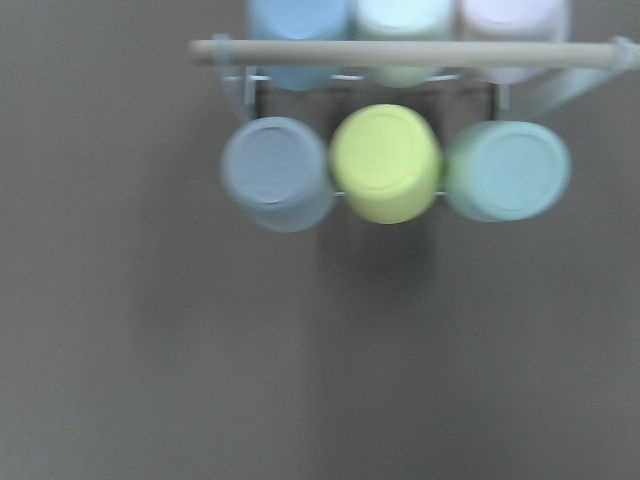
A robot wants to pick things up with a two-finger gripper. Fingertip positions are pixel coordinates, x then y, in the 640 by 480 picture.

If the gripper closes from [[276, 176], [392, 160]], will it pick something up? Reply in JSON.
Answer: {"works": false, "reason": "too_narrow"}

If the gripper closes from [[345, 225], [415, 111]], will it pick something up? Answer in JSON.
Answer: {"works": true}

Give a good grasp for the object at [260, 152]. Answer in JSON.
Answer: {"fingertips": [[330, 110], [338, 227]]}

